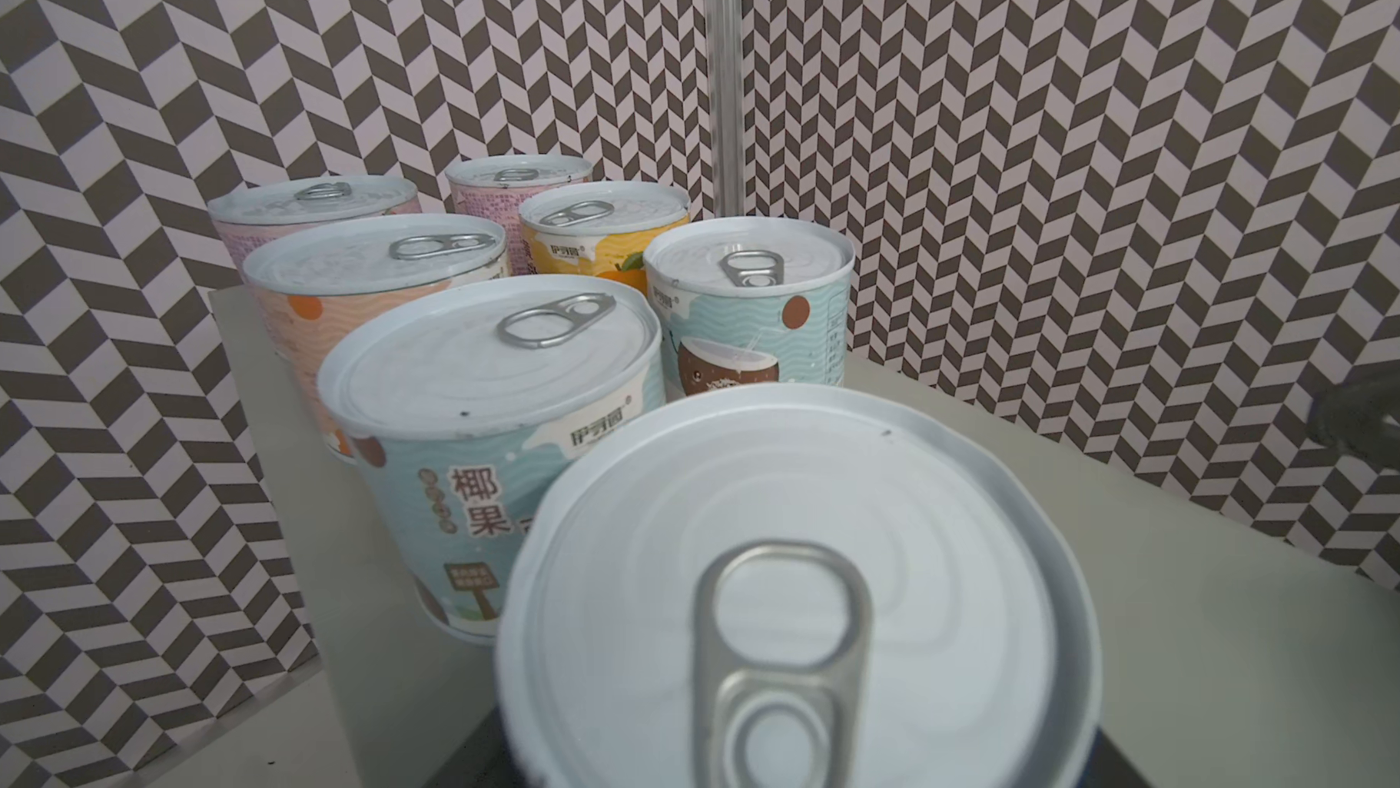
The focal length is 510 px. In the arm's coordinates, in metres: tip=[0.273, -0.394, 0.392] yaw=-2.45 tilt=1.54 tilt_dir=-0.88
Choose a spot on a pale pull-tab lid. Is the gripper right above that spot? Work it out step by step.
Pale pull-tab lid: pixel (758, 703)
Spot straight below the gripper: (764, 669)
Error right in the image ≈ -0.001 m
Error up in the image ≈ -0.025 m
Image right, in the arm's axes = (cos(yaw), sin(yaw)) = (cos(-2.45), sin(-2.45)) = (-0.770, -0.638)
Image up, in the arm's axes = (-sin(yaw), cos(yaw)) = (0.638, -0.770)
Move = error right · image right + error up · image up = -0.001 · (-0.770, -0.638) + (-0.025) · (0.638, -0.770) = (-0.015, 0.020) m
Goal = tip + move = (0.273, -0.394) + (-0.015, 0.020) = (0.258, -0.374) m
Distance to move = √((-0.015)² + 0.020²) = 0.025 m
Lined up (within 0.02 m)? 0.025 ≥ 0.02, so no
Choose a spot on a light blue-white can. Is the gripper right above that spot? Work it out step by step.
Light blue-white can: pixel (481, 386)
Spot straight below the gripper: (764, 669)
Error right in the image ≈ -0.062 m
Error up in the image ≈ 0.041 m
Image right, in the arm's axes = (cos(yaw), sin(yaw)) = (cos(-2.45), sin(-2.45)) = (-0.770, -0.638)
Image up, in the arm's axes = (-sin(yaw), cos(yaw)) = (0.638, -0.770)
Move = error right · image right + error up · image up = -0.062 · (-0.770, -0.638) + 0.041 · (0.638, -0.770) = (0.074, 0.008) m
Goal = tip + move = (0.273, -0.394) + (0.074, 0.008) = (0.347, -0.386) m
Distance to move = √(0.074² + 0.008²) = 0.074 m
Lined up (within 0.02 m)? 0.074 ≥ 0.02, so no
